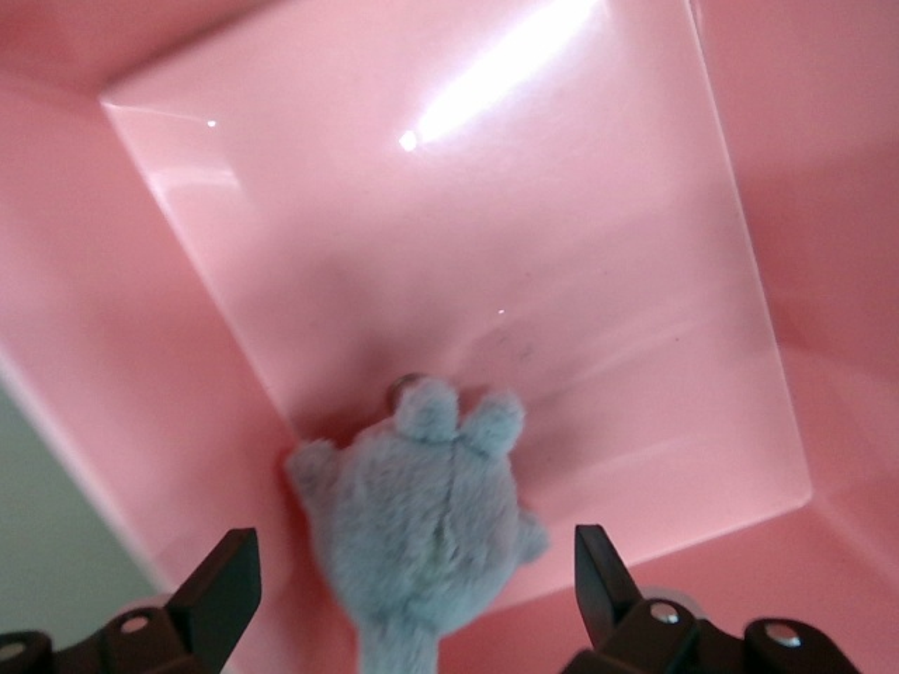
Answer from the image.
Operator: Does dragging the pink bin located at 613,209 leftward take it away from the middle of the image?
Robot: No.
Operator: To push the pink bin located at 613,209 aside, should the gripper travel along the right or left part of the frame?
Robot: Right.
